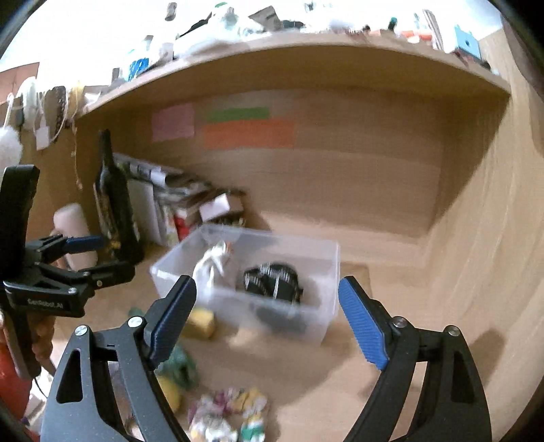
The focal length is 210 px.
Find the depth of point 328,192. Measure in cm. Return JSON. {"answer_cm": 40.9}
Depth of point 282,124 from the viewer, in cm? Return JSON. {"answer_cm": 38.0}
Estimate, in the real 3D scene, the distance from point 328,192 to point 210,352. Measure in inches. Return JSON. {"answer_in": 13.9}
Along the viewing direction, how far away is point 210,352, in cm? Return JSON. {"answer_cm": 22.7}
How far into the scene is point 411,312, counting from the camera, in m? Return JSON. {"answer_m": 0.261}
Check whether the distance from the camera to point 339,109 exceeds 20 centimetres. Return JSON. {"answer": true}
